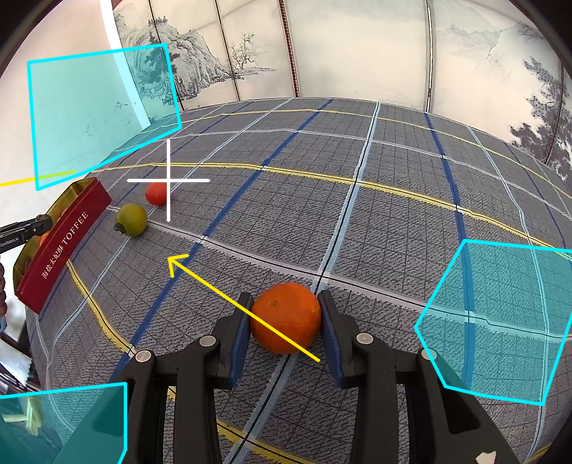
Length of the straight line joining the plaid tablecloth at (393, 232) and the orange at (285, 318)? about 10.9 cm
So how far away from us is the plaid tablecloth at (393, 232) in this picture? about 15.4 cm
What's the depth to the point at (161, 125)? about 54.6 cm
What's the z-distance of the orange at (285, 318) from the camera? about 9.5 cm
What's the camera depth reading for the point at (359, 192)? about 18.8 cm
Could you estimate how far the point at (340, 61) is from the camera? about 55.1 cm
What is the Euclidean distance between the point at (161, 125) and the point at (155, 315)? about 66.0 cm
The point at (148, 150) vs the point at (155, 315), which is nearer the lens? the point at (155, 315)
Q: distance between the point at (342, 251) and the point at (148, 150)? about 47.8 cm
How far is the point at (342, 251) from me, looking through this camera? about 15.0 cm
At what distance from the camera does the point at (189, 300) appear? about 14.2 cm
